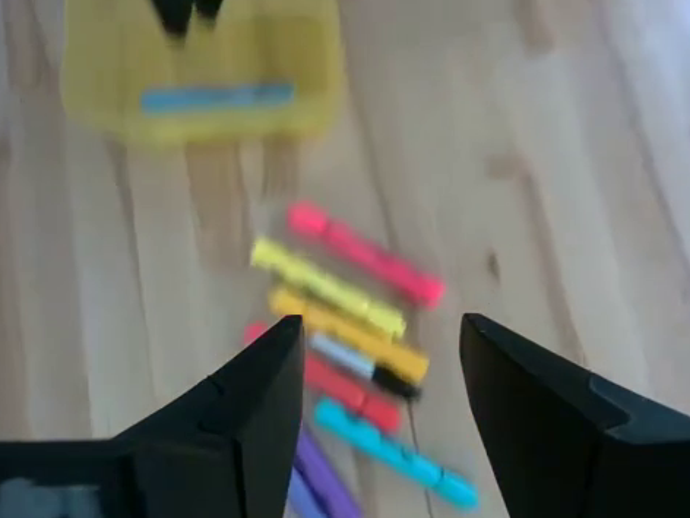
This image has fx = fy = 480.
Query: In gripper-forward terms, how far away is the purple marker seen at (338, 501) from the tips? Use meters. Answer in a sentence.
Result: The forward distance from the fingertips along the tool axis to the purple marker seen at (338, 501) is 0.141 meters.
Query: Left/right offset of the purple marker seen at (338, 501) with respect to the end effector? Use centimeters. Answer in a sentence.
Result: Measured left/right from the fingertips, the purple marker seen at (338, 501) sits 1.6 centimeters left.
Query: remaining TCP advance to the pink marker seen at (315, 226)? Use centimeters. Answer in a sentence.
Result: Along where the gripper points, the separation between its tips and the pink marker seen at (315, 226) is 23.4 centimeters.
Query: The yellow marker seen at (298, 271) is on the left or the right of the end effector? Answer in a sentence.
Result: To reach the yellow marker seen at (298, 271), the hand has to go left.
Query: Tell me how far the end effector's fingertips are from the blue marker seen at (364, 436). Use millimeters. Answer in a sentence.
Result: The blue marker seen at (364, 436) is located 231 millimeters from the end effector's fingertips.
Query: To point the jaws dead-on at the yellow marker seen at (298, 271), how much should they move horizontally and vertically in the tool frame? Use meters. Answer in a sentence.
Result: It's 0.045 meters left and 0.070 meters down in the gripper's frame.
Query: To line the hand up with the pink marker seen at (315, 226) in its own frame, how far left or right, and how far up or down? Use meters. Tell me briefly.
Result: Move 0.034 meters left and 0.043 meters down.
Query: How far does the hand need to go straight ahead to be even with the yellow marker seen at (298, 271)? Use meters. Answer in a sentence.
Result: Moving straight along its axis, the tool tip reaches the level of the yellow marker seen at (298, 271) after 0.215 meters.
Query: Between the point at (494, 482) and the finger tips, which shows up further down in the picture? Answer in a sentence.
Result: The point at (494, 482) is further down in the picture.
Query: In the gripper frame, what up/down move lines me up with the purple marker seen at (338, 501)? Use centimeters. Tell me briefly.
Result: You'd move 20.4 centimeters down.
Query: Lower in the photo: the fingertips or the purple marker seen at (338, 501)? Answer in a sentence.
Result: In the photo, the purple marker seen at (338, 501) appears lower than the fingertips.
